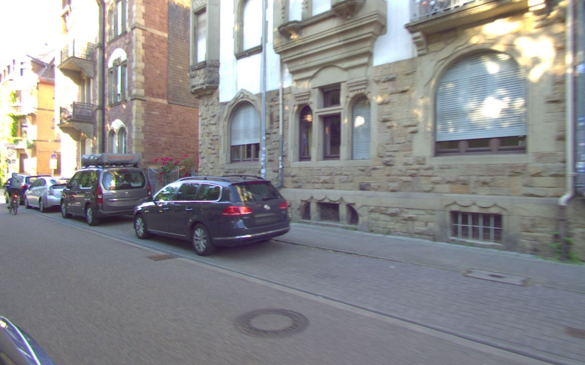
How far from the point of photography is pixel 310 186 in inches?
388

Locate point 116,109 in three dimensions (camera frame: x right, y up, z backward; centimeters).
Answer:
(-962, 392, -1925)

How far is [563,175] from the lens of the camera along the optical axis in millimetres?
5929

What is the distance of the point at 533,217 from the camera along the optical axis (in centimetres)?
617

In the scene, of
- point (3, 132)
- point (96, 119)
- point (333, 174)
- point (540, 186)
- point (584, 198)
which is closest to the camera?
point (584, 198)

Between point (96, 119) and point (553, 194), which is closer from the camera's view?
point (553, 194)

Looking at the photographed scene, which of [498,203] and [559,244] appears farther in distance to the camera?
[498,203]

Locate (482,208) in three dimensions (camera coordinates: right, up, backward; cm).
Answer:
(374, -49, -676)

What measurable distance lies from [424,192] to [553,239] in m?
2.44

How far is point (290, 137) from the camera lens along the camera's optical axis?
10.4 m

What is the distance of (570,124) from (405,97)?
3130mm

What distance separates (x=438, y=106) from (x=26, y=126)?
1875 inches

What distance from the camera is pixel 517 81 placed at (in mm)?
6503

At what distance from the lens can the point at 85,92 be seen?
22.5m

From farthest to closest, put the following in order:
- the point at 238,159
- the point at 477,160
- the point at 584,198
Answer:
the point at 238,159
the point at 477,160
the point at 584,198

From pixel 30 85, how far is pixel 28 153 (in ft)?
23.4

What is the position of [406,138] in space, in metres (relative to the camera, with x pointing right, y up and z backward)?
(2.61, 0.99, -7.89)

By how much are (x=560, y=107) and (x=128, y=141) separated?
1803 centimetres

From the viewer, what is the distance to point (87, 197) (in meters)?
10.9

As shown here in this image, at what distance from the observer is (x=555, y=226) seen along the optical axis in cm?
592

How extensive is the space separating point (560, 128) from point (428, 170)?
2458 millimetres

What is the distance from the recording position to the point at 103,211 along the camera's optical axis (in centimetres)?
1080

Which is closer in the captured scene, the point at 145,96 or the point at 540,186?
the point at 540,186
